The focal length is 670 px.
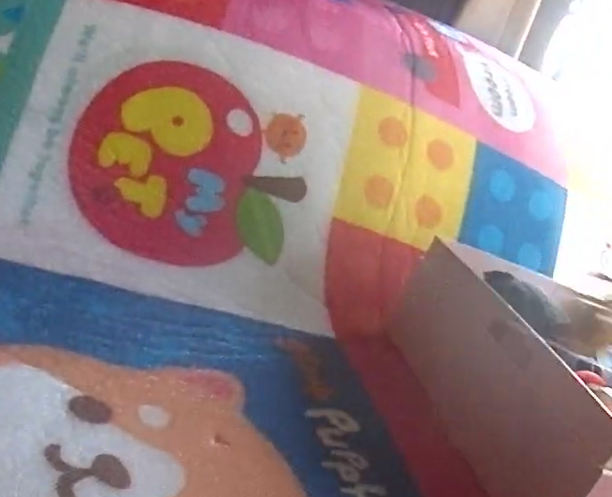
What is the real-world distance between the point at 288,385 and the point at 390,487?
0.231 feet

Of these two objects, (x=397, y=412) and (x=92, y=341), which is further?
(x=397, y=412)

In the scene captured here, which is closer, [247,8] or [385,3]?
[247,8]

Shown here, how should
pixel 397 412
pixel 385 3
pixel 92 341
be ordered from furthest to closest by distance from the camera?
pixel 385 3 > pixel 397 412 > pixel 92 341

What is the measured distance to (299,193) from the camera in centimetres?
41.9

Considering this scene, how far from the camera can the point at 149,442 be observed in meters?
0.223

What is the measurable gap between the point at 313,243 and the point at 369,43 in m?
0.163

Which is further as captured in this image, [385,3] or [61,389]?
[385,3]

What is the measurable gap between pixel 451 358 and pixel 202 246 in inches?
5.95

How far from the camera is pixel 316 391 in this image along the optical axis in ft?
1.002

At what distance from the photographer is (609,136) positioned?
0.593 meters

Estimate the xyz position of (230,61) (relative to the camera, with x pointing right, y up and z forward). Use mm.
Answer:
(-46, 121, 416)

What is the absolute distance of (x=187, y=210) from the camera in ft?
1.253

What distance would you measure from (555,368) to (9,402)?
21.6cm

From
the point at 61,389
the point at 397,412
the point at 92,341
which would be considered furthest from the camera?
the point at 397,412

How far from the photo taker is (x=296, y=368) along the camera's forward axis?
31.9 cm

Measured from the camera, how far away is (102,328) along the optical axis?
0.281m

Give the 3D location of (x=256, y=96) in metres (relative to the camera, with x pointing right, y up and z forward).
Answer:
(-0.030, 0.097, 0.417)

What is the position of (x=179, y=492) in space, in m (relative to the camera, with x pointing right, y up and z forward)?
(-0.041, -0.079, 0.205)

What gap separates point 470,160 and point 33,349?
0.343 meters

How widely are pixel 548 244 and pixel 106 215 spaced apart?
1.100 feet

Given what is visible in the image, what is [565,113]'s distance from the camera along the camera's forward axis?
0.569m

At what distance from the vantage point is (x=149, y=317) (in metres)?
0.309
